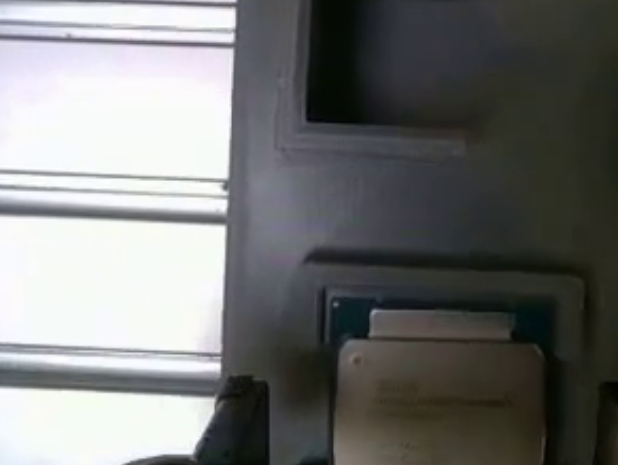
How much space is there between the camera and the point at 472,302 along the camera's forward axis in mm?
170

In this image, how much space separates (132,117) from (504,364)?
9.6cm

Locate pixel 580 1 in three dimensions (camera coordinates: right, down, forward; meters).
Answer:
(0.058, -0.049, 0.172)

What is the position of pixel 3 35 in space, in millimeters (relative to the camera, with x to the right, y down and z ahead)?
(-69, -45, 192)

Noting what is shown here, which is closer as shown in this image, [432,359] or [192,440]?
[432,359]

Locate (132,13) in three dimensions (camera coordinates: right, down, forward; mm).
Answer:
(-39, -49, 187)

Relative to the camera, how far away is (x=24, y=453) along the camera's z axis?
20.2 cm

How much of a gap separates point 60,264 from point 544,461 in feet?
0.379

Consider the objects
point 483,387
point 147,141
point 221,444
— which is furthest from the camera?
point 147,141

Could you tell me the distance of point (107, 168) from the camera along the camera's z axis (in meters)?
0.191

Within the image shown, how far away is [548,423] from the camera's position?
181mm

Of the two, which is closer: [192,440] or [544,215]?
[544,215]

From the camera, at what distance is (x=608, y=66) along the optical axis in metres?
0.173

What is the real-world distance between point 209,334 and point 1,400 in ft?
0.166

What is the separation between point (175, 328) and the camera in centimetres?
19.5

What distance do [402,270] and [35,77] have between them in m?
0.093

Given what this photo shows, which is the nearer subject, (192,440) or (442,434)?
(442,434)

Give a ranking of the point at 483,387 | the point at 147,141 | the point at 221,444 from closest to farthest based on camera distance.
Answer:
1. the point at 221,444
2. the point at 483,387
3. the point at 147,141

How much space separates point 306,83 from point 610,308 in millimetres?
86

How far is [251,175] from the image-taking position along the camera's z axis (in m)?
0.181

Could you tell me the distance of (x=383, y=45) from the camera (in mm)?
176

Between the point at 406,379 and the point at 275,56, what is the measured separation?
0.236 feet

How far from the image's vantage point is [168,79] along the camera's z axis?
0.615 feet
